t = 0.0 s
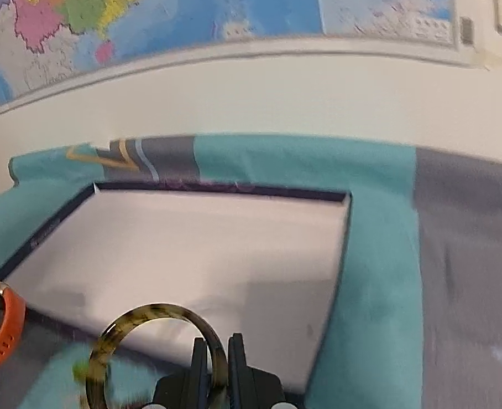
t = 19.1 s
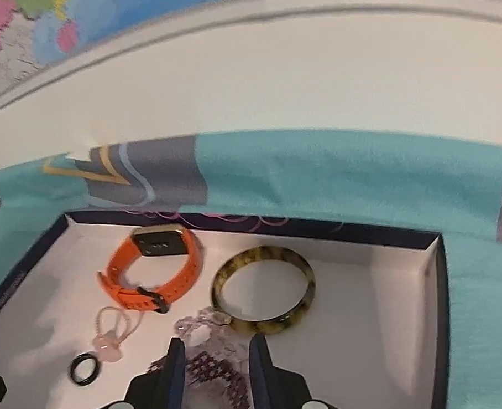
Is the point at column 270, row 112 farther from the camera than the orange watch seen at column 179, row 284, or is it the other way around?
Between the point at column 270, row 112 and the orange watch seen at column 179, row 284, the one lying at greater depth is the point at column 270, row 112.
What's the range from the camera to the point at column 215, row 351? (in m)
The camera sees the point at column 215, row 351 at a depth of 0.154m.
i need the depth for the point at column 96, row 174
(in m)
The distance from the camera to the point at column 96, row 174 is 0.358m.
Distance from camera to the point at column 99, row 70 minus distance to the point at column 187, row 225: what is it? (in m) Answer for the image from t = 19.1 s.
The difference in camera distance, the point at column 99, row 70 minus the point at column 187, row 225, is 0.065m.
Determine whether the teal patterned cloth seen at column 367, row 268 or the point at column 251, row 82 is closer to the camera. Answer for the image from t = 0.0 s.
Checking the teal patterned cloth seen at column 367, row 268 against the point at column 251, row 82, the one with less depth is the teal patterned cloth seen at column 367, row 268.
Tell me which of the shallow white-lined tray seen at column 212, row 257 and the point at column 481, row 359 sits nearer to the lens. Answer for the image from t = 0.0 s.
Comparing the shallow white-lined tray seen at column 212, row 257 with the point at column 481, row 359, the nearer to the camera is the point at column 481, row 359.
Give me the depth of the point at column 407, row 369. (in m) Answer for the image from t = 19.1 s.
Measured from the camera, the point at column 407, row 369 is 0.138m away.
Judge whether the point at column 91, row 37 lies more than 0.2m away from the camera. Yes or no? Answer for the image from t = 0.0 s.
yes
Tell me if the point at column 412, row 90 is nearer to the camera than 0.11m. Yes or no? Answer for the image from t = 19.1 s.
no
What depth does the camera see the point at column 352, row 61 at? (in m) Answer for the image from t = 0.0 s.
The point at column 352, row 61 lies at roughly 0.312m from the camera.
